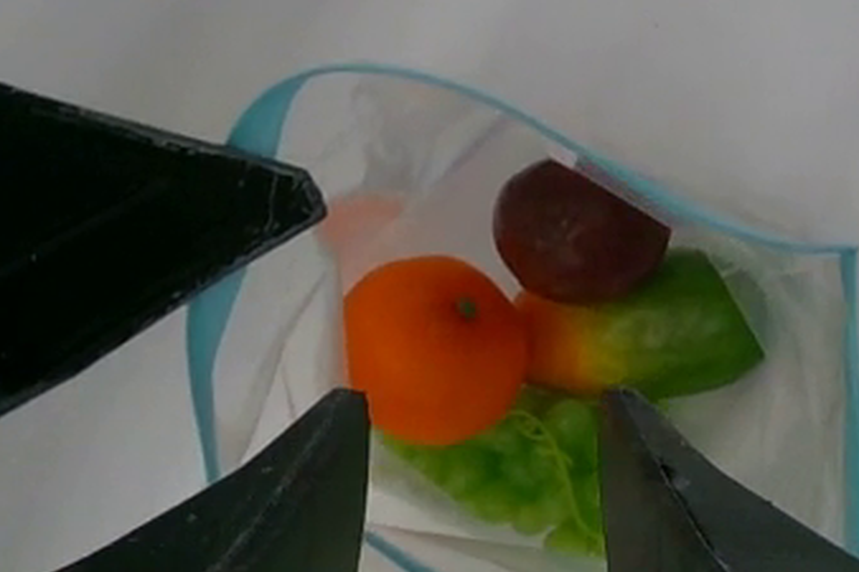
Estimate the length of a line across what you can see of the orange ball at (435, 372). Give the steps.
Physical size ≈ 7.3 cm
Edges: (435, 258), (435, 446)
Apparent size = 446 - 258 = 188 px
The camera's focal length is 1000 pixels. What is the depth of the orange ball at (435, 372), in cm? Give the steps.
Distance from the camera = focal length · physical size / apparent size = 1000 · 7.3 / 188 = 38.8 cm
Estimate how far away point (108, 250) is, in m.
0.201
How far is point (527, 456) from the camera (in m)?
0.400
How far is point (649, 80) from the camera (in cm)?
48.3
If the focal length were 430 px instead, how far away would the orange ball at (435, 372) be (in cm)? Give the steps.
Distance from the camera = focal length · physical size / apparent size = 430 · 7.3 / 188 = 16.7 cm
